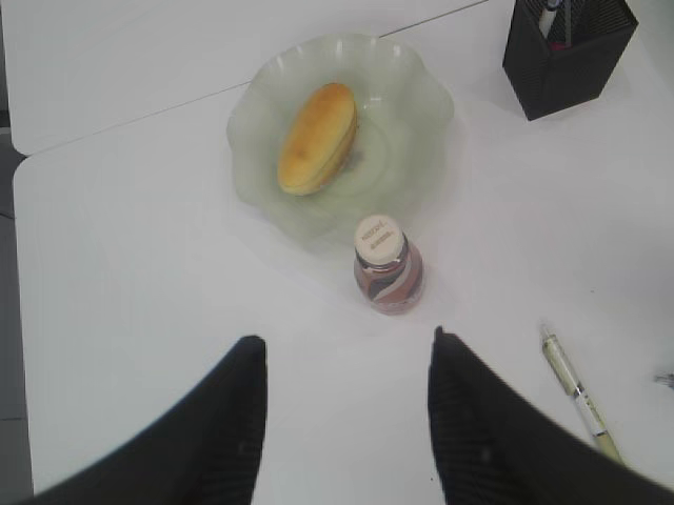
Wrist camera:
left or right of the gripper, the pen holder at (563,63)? That's right.
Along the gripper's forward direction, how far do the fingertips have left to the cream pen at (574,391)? 25.9 cm more.
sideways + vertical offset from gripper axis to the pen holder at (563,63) The gripper should go 18.4 cm to the right and 5.0 cm up.
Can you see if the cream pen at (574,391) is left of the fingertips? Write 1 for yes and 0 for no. 0
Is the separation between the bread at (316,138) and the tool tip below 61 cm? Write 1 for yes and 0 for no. 1
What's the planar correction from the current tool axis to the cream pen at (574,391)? Aligning the claw with the cream pen at (574,391) in the gripper's frame takes 19.3 cm to the right and 20.5 cm down.
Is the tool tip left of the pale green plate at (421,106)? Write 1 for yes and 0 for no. 1
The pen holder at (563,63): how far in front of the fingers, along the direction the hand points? 35.9 cm from the fingertips.
